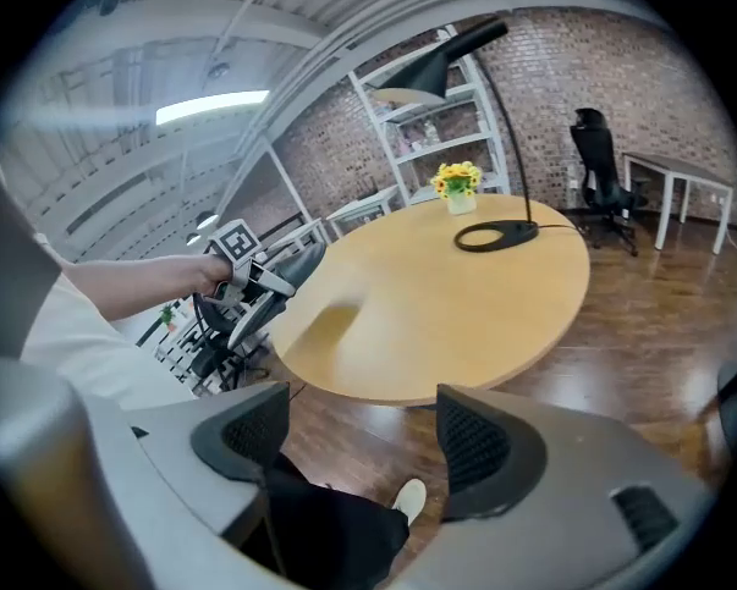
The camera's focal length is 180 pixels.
[request] The spot at pixel (x=235, y=287) nearer to the lens than the spot at pixel (x=308, y=197)? Reply YES or NO.
[reply] YES.
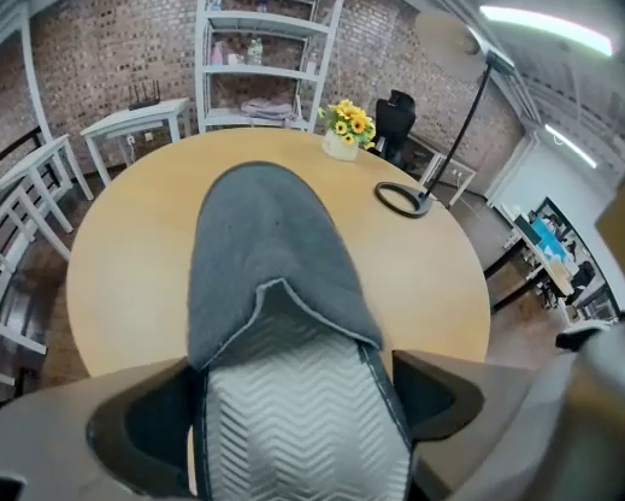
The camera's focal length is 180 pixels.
[request] The spot at pixel (x=434, y=318) nearer to the lens than the spot at pixel (x=267, y=145)? Reply YES or NO.
[reply] YES.
